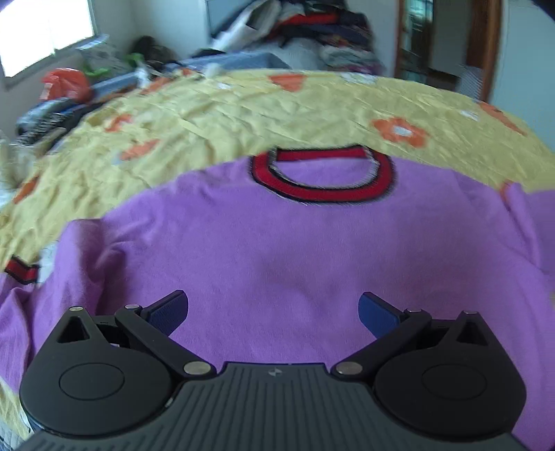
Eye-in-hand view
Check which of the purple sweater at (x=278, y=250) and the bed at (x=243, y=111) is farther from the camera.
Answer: the bed
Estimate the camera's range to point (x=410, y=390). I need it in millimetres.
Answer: roughly 47mm
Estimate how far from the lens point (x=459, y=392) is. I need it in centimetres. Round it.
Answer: roughly 4cm
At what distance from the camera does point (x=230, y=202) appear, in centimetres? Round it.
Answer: roughly 26cm
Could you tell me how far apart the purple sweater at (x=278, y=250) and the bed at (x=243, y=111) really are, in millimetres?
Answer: roughly 318mm
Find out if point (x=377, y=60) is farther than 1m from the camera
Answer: yes
